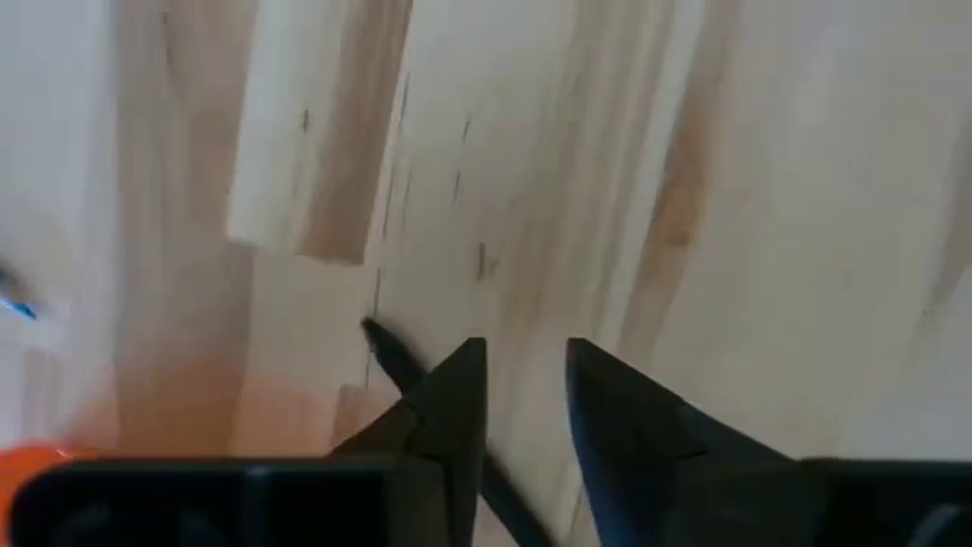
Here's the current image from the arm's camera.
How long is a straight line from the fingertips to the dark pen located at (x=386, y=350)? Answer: 2.9 in
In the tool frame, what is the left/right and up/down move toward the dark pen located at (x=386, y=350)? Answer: 1.8 in left, 1.0 in down
